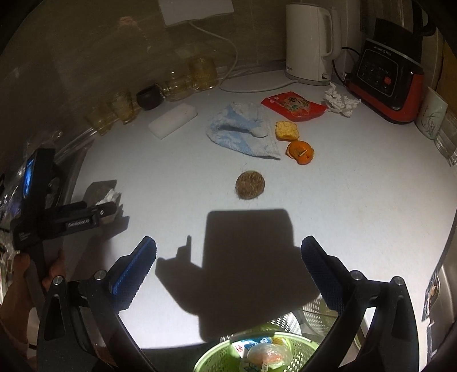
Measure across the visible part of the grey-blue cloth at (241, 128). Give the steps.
Physical size ≈ 10.7 cm
Edges: (209, 125), (272, 131)
Size in pixels = √((272 − 209)² + (131 − 125)²) = 63 px
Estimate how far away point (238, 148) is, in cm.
26.6
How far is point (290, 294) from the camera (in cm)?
14.3
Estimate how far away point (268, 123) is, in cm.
30.0
